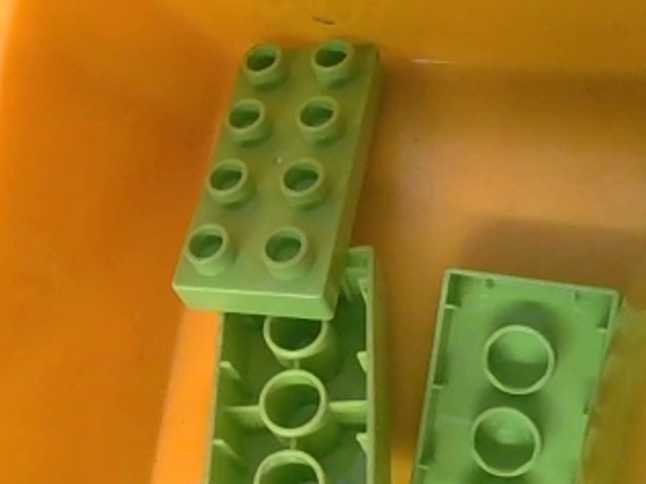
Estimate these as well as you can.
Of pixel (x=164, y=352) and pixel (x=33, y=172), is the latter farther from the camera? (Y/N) N
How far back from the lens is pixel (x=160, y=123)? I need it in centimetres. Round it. 18 cm
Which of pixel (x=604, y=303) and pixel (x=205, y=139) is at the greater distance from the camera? pixel (x=205, y=139)
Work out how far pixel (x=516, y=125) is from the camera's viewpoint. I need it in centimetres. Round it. 18 cm
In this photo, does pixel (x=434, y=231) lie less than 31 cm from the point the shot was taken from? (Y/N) Y
